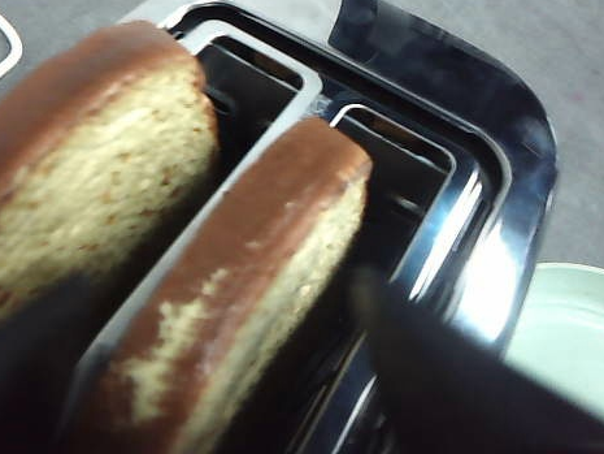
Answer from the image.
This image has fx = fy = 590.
**Question:** If the toaster at (448, 90) were shoved straight away from the bread at (255, 286), which way would it slide in the camera's view, left or right?
**Answer:** right

**Question:** From the camera's view, which side of the bread at (255, 286) should you push, left or right, to slide it toward the toaster at (448, 90)?
**Answer:** left

